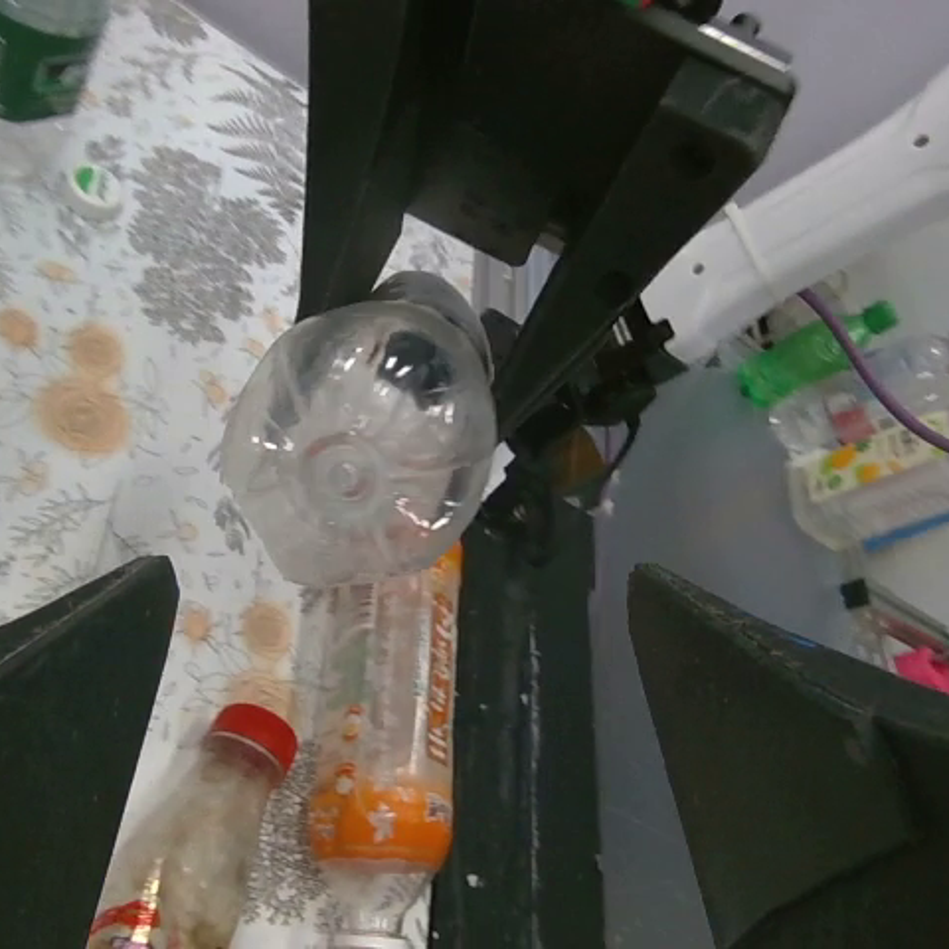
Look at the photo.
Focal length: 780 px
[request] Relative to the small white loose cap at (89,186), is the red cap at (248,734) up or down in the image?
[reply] down
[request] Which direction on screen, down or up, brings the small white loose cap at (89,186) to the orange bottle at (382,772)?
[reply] down
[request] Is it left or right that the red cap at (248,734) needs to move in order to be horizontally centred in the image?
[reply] right
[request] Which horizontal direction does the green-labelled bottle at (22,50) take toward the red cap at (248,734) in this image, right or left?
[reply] right
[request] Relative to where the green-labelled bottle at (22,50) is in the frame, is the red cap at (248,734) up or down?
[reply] down
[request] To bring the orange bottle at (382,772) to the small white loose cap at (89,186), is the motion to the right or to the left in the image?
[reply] left
